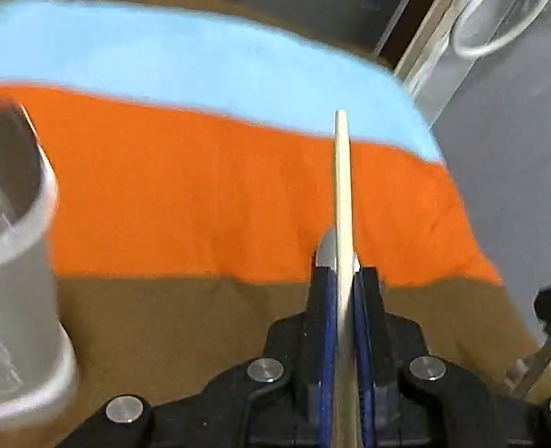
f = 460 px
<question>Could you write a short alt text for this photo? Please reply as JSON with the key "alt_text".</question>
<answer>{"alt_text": "A pale wooden stick held upright between black gripper fingers, above a surface with light blue, orange and brown bands."}</answer>
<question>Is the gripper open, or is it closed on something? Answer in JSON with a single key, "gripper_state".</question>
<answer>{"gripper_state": "closed on a thin pale stick"}</answer>
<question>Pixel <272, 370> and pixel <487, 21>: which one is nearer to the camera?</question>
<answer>Pixel <272, 370>.</answer>
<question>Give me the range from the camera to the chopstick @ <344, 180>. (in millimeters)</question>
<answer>142mm.</answer>
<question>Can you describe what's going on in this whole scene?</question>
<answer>A black gripper with silver screws is holding a thin, pale wooden stick that points away from the camera. Beyond it is a surface with broad bands of light blue, orange and brown, with a grey area to the right. A whitish-grey, cup-like object is partly visible at the left edge.</answer>
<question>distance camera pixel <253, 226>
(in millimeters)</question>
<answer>307mm.</answer>
